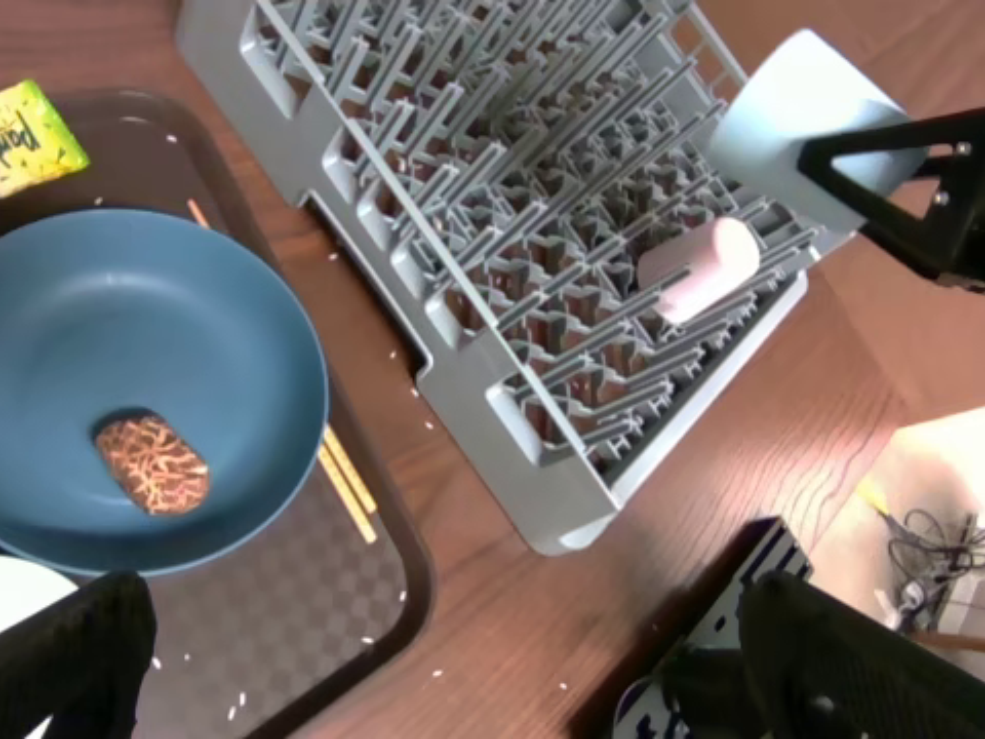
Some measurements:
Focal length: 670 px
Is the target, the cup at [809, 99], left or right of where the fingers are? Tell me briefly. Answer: Confirmed: right.
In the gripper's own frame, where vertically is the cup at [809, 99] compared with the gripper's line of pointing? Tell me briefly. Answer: A correction of 4.9 cm up.
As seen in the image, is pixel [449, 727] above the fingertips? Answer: No.
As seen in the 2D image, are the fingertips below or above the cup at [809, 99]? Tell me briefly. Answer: The fingertips appear below the cup at [809, 99] in the 2D image.
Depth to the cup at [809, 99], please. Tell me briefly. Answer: Somewhere near 31.6 cm.
